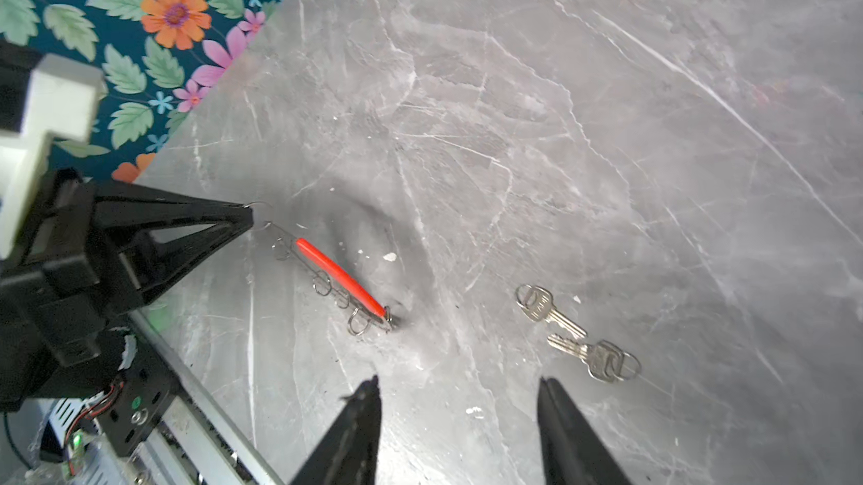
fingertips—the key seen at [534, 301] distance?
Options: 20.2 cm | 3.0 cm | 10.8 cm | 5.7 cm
20.2 cm
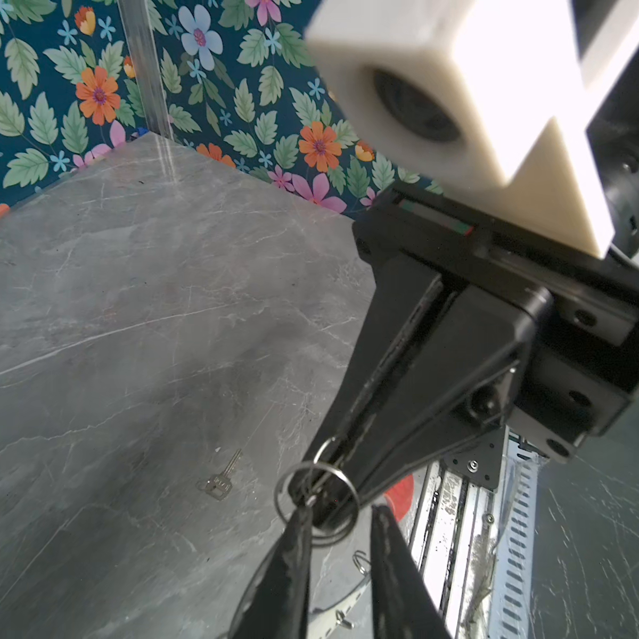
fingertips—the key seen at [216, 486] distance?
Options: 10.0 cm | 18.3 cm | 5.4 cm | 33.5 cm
33.5 cm
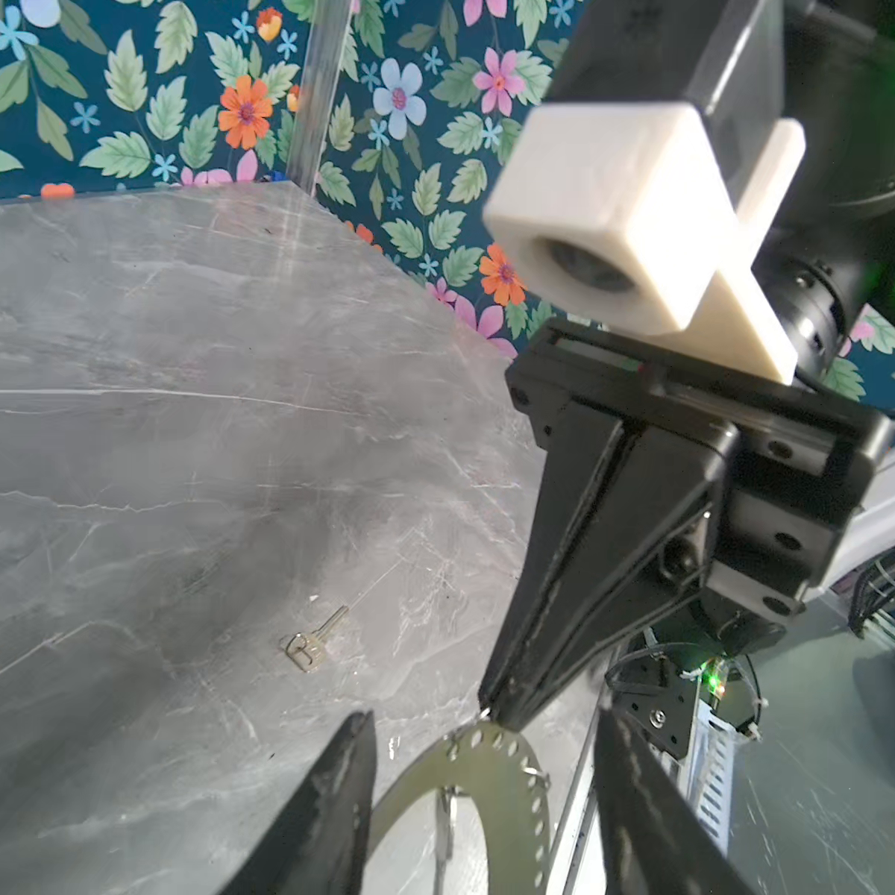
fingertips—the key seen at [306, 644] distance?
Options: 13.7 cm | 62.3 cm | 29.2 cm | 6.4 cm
29.2 cm
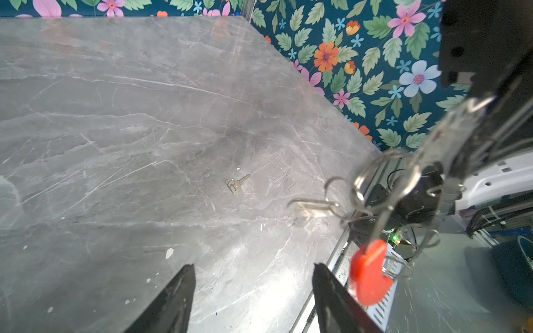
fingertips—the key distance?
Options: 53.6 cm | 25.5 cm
25.5 cm
